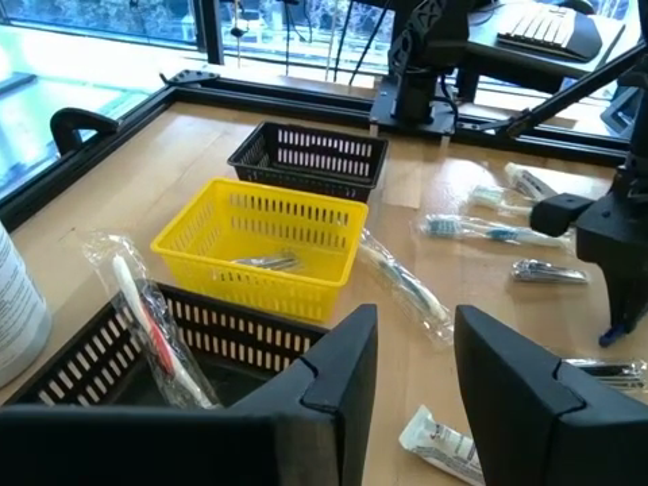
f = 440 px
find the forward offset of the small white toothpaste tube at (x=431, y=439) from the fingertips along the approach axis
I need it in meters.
Looks like 0.121 m.
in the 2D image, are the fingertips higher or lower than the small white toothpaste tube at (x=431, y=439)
In the 2D image, the fingertips appear higher than the small white toothpaste tube at (x=431, y=439).
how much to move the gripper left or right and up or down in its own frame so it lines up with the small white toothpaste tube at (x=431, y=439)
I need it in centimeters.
Go 2.6 cm right and 15.3 cm down.
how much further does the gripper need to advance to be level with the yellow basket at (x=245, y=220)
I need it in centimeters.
31.1 cm forward.
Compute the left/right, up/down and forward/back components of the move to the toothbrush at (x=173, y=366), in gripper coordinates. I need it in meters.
It's 0.134 m left, 0.105 m down and 0.129 m forward in the gripper's frame.
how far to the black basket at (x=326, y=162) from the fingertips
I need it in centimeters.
Close to 44.6 cm.
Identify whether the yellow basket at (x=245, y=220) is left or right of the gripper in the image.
Pretty sure it's left.
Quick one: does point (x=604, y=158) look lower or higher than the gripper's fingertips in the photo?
Point (x=604, y=158) is higher in the photo.
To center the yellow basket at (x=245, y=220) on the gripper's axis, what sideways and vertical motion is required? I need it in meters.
You'd move 0.137 m left and 0.065 m down.
